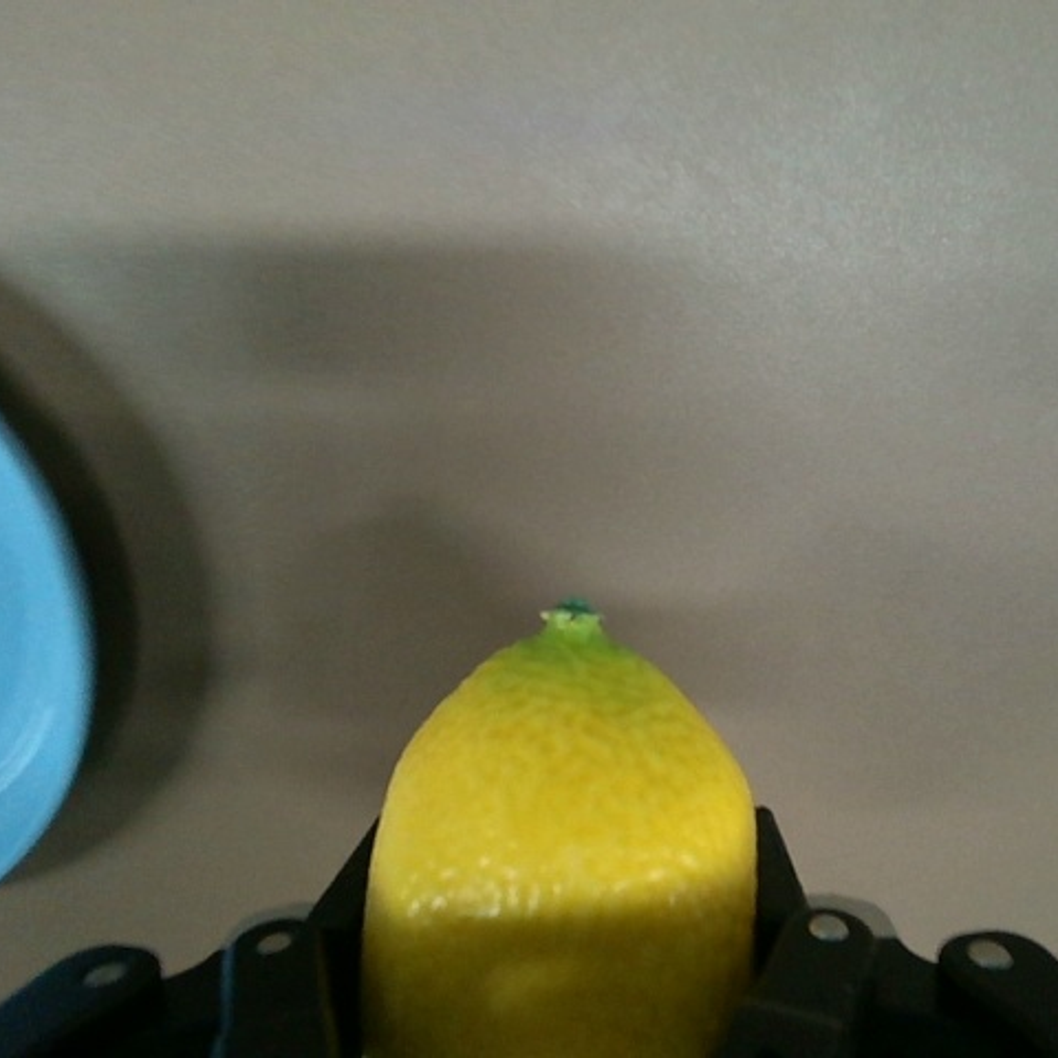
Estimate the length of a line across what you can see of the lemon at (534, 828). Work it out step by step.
Physical size ≈ 5.3 cm
Opposite edges: (378, 828), (752, 828)
Size in pixels = 752 − 378 = 374 px
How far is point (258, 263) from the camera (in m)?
0.203
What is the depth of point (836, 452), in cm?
22.0
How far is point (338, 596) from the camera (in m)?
0.228
